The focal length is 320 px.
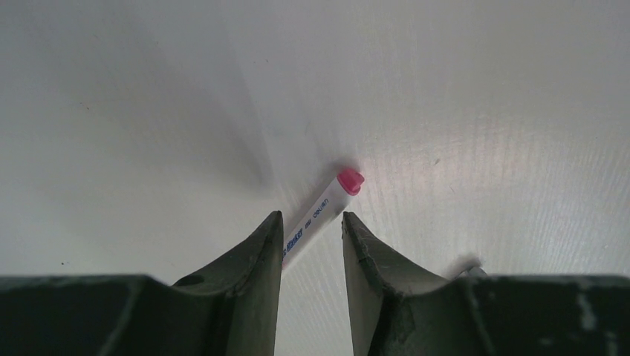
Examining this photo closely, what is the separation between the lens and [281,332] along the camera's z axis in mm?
220

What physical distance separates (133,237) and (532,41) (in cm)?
20.1

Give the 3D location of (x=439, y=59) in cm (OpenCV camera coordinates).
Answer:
(4.7, -4.5, 12.0)

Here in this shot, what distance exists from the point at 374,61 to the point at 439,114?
3.6 centimetres

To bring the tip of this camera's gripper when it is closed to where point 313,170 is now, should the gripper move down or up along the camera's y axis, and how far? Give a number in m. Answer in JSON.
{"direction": "up", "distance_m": 0.022}

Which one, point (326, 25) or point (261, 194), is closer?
point (326, 25)

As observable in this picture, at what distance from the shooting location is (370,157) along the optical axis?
0.143m

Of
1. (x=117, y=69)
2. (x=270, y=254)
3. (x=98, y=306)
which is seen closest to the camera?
(x=98, y=306)

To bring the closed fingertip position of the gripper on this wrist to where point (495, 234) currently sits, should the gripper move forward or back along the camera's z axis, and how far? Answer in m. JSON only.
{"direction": "forward", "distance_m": 0.023}

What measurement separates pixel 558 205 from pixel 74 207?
242 mm

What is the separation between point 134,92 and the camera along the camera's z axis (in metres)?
0.124

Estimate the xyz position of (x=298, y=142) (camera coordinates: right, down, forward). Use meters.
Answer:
(-0.008, -0.016, 0.138)

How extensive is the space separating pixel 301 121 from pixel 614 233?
184 mm

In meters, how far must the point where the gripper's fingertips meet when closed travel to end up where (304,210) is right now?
0.011

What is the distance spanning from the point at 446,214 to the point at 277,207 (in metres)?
0.087

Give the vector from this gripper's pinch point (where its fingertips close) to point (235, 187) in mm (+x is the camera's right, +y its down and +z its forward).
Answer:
(-37, -14, 1)

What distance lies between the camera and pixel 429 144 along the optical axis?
5.54 inches

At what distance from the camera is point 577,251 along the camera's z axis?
0.598 feet

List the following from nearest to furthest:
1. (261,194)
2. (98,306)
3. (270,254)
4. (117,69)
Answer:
(98,306) < (270,254) < (117,69) < (261,194)

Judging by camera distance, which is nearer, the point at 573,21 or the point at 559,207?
the point at 573,21

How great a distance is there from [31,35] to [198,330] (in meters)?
0.129

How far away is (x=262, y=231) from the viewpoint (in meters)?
0.114

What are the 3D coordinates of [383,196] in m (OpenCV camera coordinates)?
(0.033, 0.009, 0.156)

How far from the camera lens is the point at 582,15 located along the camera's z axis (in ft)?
0.371

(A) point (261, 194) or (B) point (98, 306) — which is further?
(A) point (261, 194)

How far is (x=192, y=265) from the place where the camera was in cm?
18.0

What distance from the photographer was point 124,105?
0.127 m
